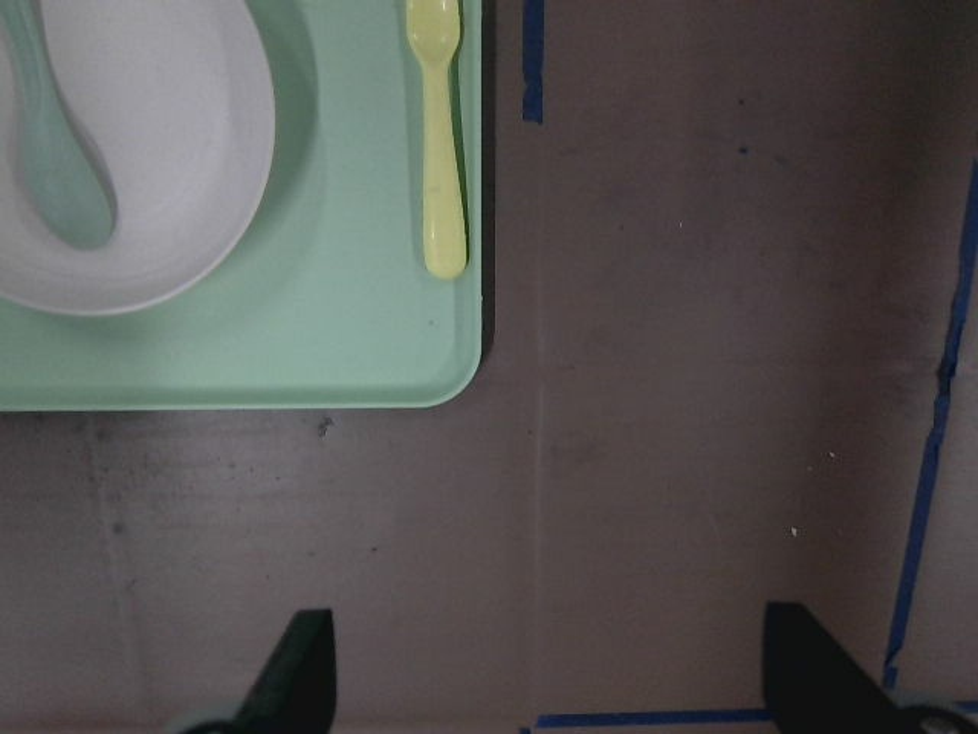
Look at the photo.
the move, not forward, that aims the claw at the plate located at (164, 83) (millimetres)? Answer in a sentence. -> Depth aside, aligning with the plate located at (164, 83) needs a move of 172 mm left and 176 mm up.
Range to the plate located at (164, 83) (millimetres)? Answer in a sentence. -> The plate located at (164, 83) has a depth from the camera of 341 mm.
